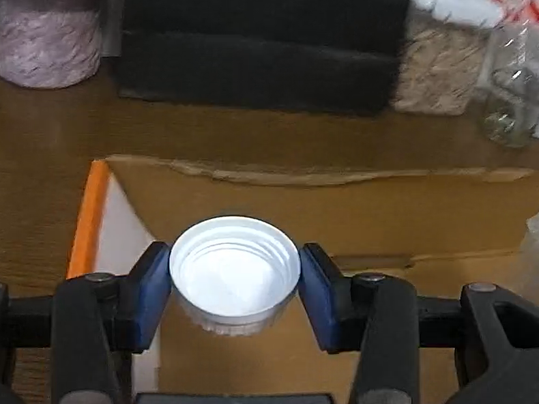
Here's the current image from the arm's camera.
the white bottle cap at column 235, row 271 width: 34 millimetres
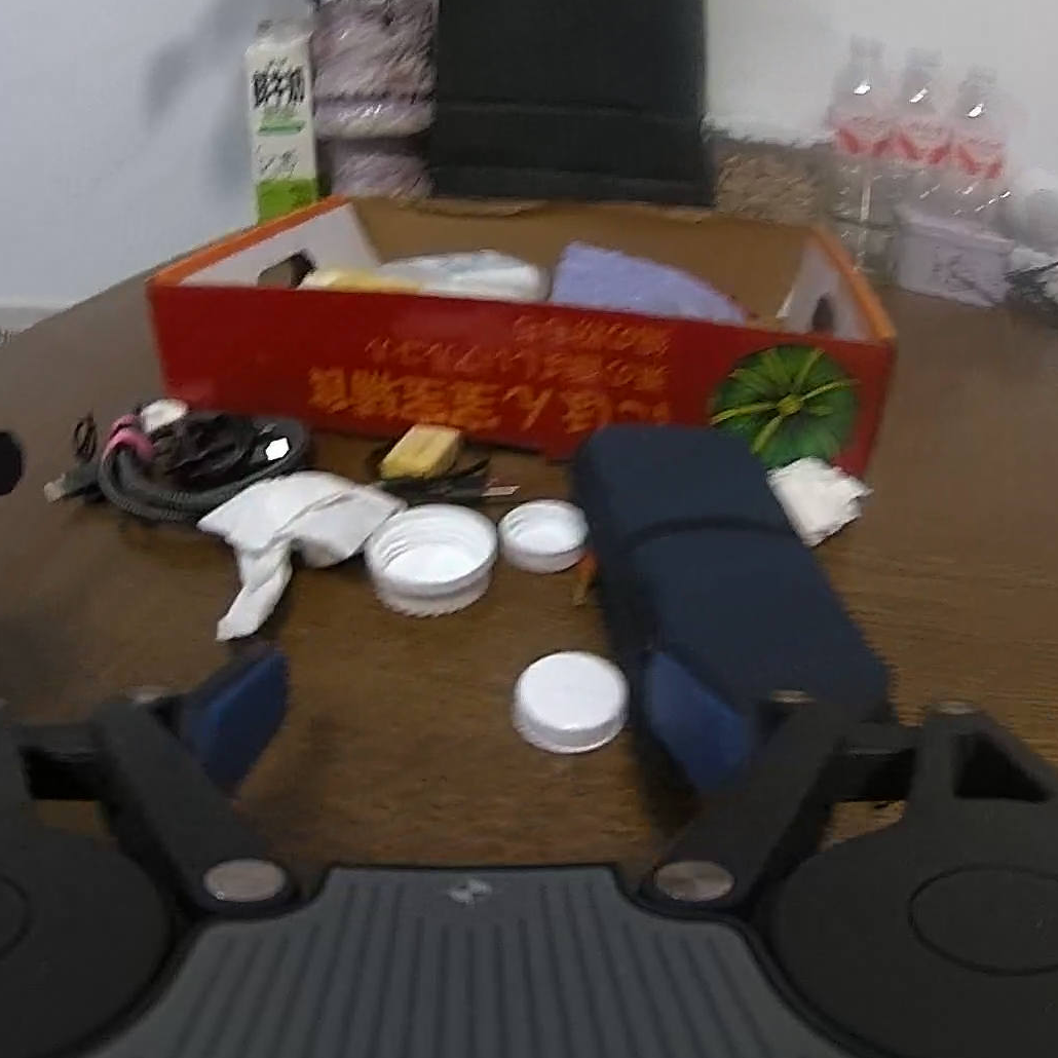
the small white cap at column 571, row 695 width: 30 millimetres
